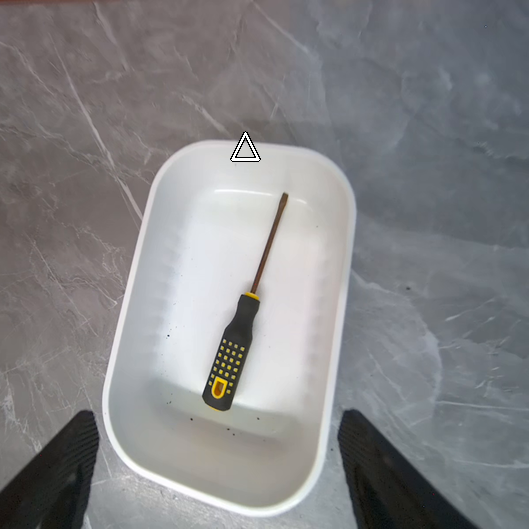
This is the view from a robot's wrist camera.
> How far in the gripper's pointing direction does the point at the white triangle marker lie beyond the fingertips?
~19.7 centimeters.
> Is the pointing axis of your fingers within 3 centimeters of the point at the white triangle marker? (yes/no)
No.
